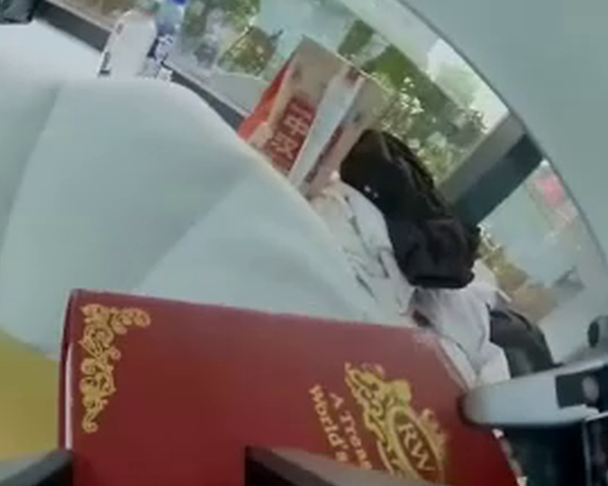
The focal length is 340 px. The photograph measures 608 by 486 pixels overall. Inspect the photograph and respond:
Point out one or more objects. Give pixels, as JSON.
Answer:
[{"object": "cover", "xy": [232, 457]}]

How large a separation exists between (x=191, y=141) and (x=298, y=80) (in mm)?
296

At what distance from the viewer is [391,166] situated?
2.117 feet

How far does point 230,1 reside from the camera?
766 mm

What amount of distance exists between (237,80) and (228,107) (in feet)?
0.608

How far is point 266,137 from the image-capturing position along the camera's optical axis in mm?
596

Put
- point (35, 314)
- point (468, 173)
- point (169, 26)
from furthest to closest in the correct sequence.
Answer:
point (468, 173) > point (169, 26) > point (35, 314)

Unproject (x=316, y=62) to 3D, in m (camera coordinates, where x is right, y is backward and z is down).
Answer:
(0.036, -0.586, -0.306)

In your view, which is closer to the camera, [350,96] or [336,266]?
[336,266]

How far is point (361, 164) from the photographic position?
0.673 meters

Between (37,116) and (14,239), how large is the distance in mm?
149

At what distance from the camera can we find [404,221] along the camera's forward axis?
63.0 centimetres

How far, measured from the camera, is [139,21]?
47.3 centimetres

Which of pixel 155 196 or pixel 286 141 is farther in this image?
pixel 286 141

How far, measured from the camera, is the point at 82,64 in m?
0.523

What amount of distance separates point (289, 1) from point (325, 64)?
341mm

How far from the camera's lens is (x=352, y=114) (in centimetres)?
63.4

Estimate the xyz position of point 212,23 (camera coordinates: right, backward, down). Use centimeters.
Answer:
(-19.0, -79.6, -56.4)
